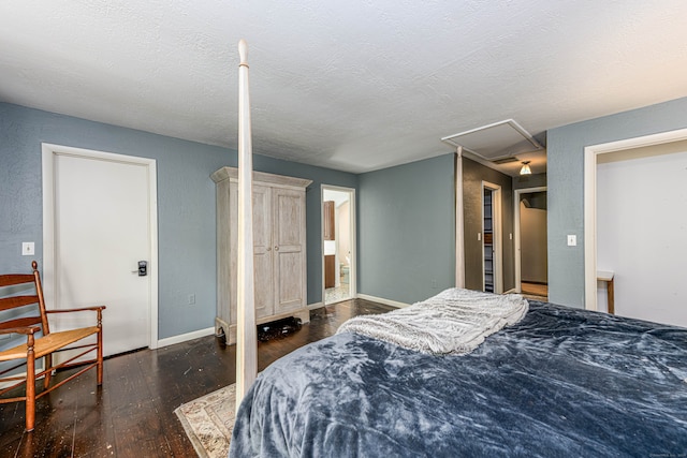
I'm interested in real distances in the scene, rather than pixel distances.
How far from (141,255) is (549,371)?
3.58 meters

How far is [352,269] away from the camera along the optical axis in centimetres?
512

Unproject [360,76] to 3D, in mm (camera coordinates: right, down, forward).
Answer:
(120, -1098, 1979)

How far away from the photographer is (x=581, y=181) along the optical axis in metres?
2.77

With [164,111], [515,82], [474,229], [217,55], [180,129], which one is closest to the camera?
[217,55]

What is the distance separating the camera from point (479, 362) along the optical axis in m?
1.17

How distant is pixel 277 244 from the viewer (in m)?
3.50

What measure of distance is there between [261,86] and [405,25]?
3.72 ft

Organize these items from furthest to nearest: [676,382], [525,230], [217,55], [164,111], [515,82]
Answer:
[525,230]
[164,111]
[515,82]
[217,55]
[676,382]

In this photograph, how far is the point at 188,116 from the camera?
260cm

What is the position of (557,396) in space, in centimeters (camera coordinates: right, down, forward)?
(71, 56, 92)

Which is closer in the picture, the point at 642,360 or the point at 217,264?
the point at 642,360

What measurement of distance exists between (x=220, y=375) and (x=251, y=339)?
61.3 inches

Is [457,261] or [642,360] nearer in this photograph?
[642,360]

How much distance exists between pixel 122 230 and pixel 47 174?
734mm

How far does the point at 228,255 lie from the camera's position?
10.1 ft

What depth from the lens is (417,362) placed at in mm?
1165

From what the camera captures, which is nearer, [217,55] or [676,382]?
[676,382]

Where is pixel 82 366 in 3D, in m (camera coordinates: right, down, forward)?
(-2.46, 1.30, 2.59)

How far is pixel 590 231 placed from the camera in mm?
2734

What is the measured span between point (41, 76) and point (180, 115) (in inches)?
34.6

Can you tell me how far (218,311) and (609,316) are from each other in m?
3.66

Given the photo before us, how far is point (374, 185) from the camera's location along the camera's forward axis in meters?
4.98
